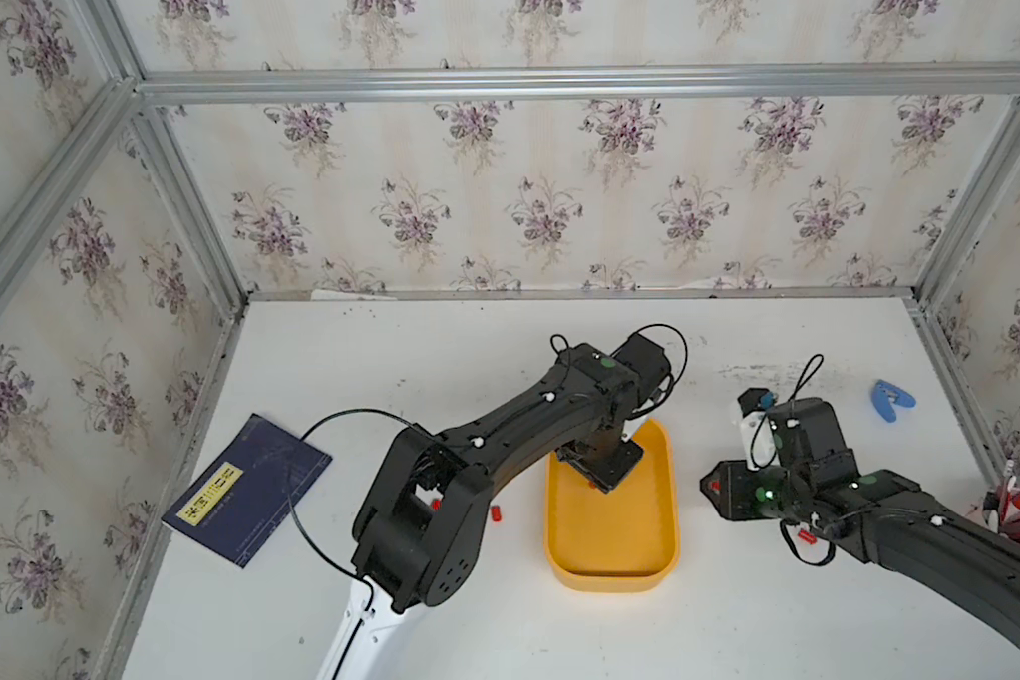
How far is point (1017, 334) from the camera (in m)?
1.070
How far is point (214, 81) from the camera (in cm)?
95.7
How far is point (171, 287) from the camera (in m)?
1.096
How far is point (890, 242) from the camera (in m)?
1.203
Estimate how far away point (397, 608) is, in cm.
59.4
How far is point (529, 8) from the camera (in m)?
0.922
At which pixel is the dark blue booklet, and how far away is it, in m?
(233, 507), 0.959 m
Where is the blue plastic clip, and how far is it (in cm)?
(882, 392), 108.5 cm
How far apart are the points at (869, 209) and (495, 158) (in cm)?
59.8
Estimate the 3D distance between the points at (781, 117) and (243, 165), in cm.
78.4
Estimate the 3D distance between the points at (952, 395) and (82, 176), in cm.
122.1
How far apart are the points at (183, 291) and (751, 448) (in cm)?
88.0
